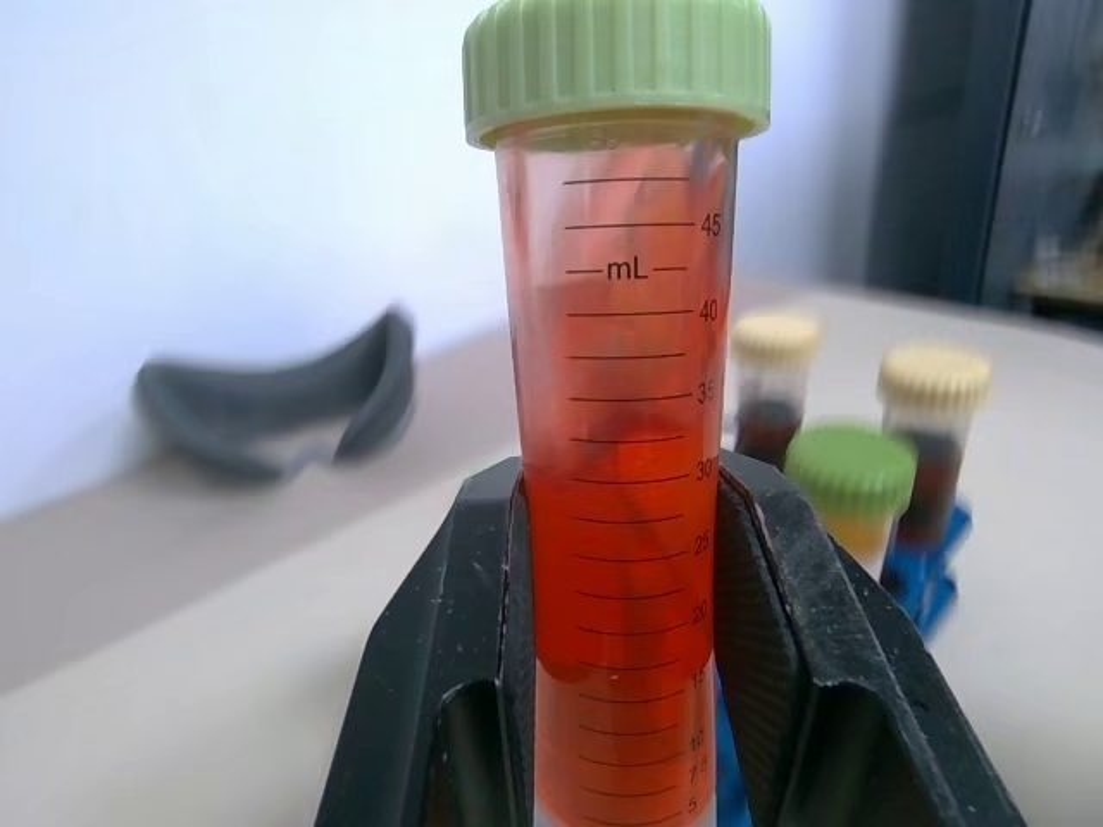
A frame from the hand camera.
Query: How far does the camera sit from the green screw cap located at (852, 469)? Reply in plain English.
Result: Seen from the camera, the green screw cap located at (852, 469) lies at a depth of 0.192 meters.
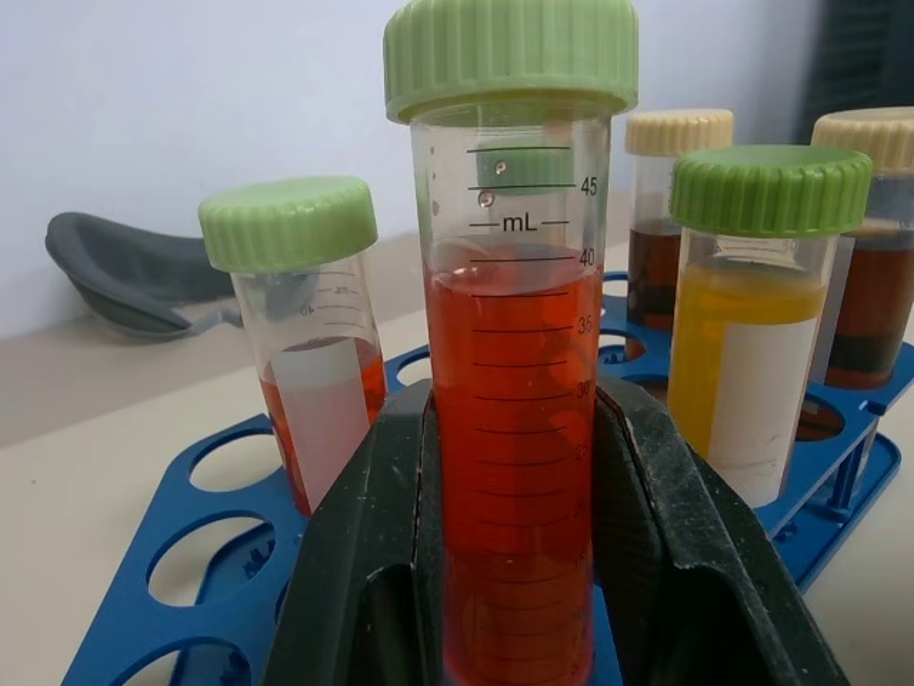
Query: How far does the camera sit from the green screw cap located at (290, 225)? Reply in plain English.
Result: Seen from the camera, the green screw cap located at (290, 225) lies at a depth of 0.109 meters.
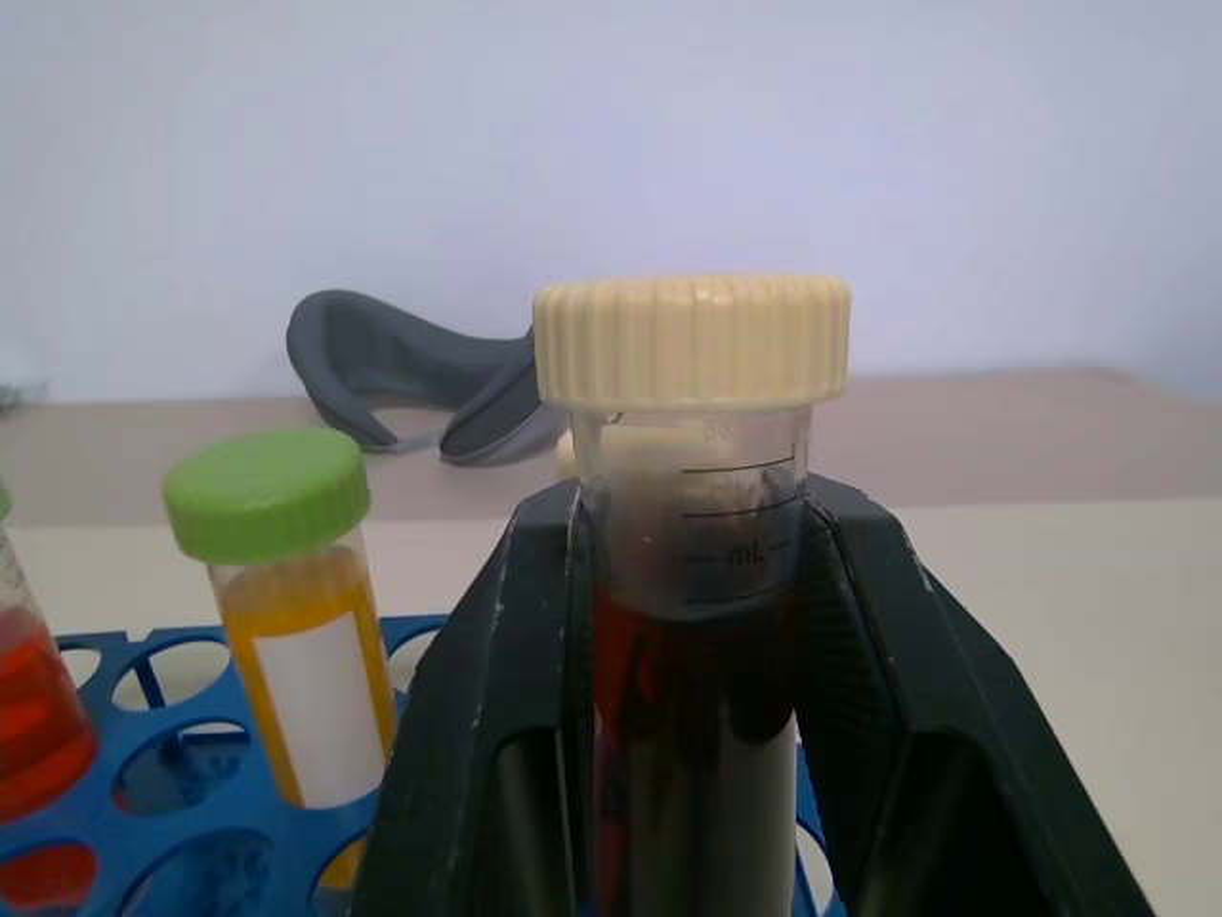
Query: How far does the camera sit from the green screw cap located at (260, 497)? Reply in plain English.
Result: Seen from the camera, the green screw cap located at (260, 497) lies at a depth of 0.128 meters.
